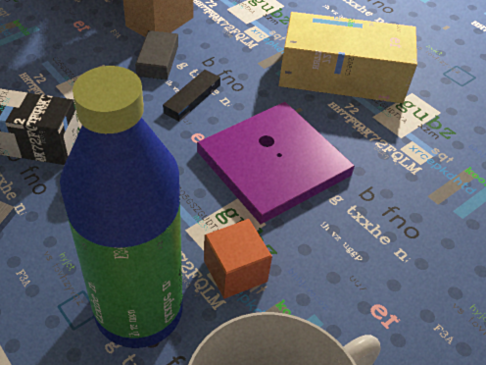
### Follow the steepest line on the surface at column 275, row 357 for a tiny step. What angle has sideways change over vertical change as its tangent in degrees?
~6°

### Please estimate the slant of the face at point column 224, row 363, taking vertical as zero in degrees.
~6°

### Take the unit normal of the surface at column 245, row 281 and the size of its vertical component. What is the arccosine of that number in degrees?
~90°

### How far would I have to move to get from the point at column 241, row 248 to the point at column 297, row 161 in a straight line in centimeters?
~11 cm

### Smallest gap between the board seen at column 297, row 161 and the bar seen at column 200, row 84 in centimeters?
~4 cm

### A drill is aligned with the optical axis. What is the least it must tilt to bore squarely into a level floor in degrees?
~40°

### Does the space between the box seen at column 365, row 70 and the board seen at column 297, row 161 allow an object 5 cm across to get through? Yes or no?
no

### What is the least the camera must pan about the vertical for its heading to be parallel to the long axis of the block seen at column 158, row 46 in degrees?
~3°

